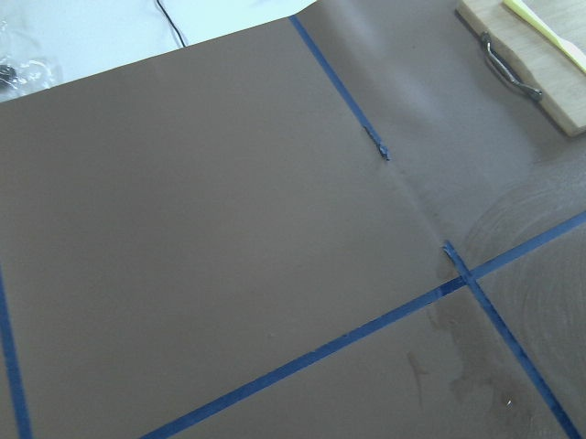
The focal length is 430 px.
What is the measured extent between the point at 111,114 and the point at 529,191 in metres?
0.469

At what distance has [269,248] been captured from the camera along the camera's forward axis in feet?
1.367

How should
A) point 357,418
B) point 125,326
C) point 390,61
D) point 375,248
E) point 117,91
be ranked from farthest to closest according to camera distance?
point 390,61 → point 117,91 → point 375,248 → point 125,326 → point 357,418

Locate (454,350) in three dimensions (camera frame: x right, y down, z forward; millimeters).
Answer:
(145, 116, 383)

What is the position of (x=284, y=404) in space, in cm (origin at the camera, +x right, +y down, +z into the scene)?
(-0.8, 15.3, 35.6)

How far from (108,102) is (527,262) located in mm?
481

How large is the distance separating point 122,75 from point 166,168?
5.71 inches

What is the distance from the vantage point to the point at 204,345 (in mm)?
374

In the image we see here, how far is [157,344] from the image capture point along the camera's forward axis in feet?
1.220

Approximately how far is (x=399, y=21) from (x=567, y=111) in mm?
237

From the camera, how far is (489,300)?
405mm

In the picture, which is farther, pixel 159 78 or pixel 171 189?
pixel 159 78

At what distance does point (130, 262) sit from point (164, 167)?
0.109 metres

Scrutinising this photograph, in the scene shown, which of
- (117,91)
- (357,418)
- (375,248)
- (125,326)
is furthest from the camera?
(117,91)

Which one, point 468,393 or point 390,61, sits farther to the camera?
point 390,61

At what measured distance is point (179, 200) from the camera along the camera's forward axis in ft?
1.426

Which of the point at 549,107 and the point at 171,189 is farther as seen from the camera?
the point at 549,107

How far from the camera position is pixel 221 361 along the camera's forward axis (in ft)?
1.208

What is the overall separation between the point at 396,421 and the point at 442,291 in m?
0.126

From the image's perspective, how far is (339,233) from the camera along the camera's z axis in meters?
0.427

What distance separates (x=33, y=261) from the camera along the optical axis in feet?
1.307

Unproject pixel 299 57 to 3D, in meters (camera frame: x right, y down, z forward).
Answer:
(0.008, -0.206, 0.531)

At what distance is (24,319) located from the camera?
375 mm
